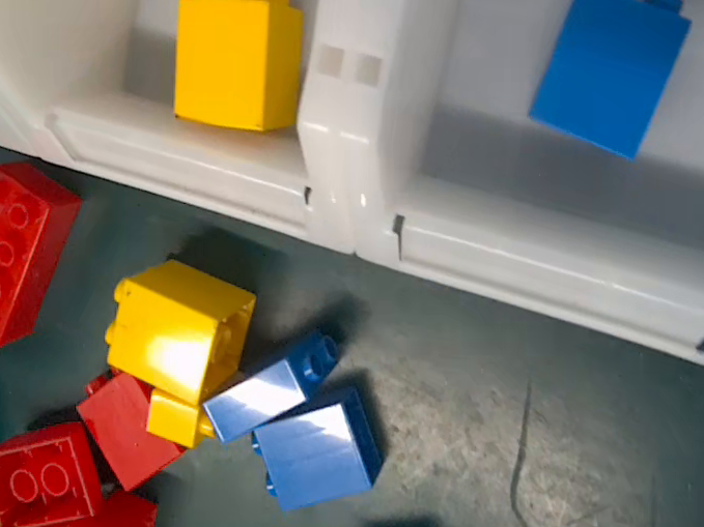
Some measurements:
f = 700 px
With the gripper camera fixed, should the blue lego located at (620, 44) be shifted right or left to centre it horizontally?
a. right
b. left
-> b. left
Is the blue lego located at (620, 44) small enough across to fit between gripper fingers set to 2 centimetres?
a. Yes
b. No
-> b. No
